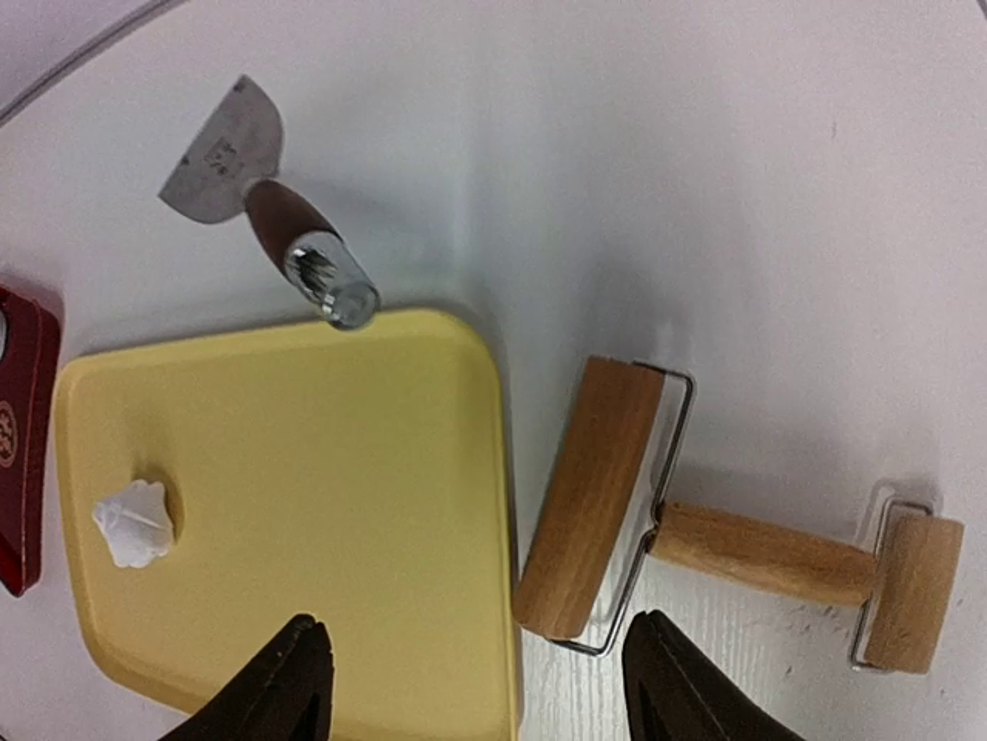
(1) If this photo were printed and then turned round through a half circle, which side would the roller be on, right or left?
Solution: left
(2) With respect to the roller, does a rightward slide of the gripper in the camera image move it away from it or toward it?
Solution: toward it
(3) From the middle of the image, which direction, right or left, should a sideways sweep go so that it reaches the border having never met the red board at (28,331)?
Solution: right
